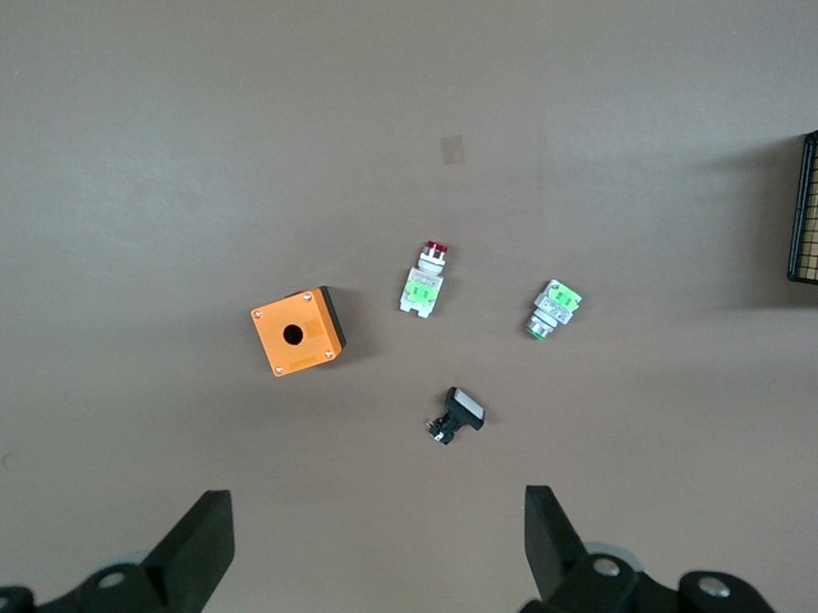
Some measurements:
The real width of the orange box is roughly 83 mm.
The scene depth at the orange box is 525 mm.
